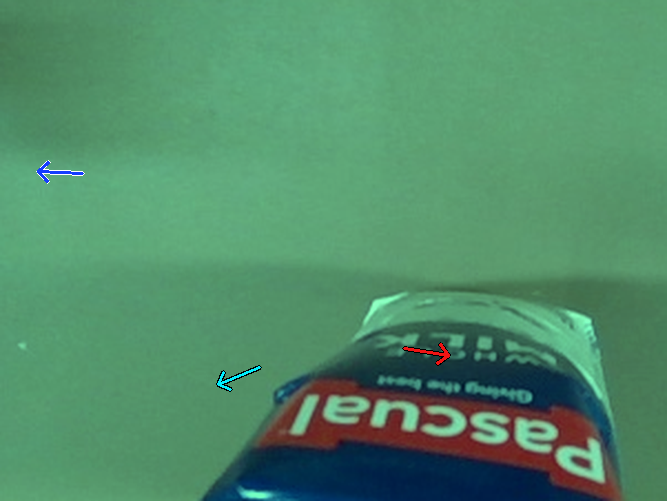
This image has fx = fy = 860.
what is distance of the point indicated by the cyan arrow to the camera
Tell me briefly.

Close to 14.2 inches.

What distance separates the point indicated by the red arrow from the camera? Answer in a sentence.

The depth is 6.3 inches.

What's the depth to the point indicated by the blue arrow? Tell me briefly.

About 14.3 inches from the camera.

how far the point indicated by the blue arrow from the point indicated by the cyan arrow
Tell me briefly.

Around 4.2 inches.

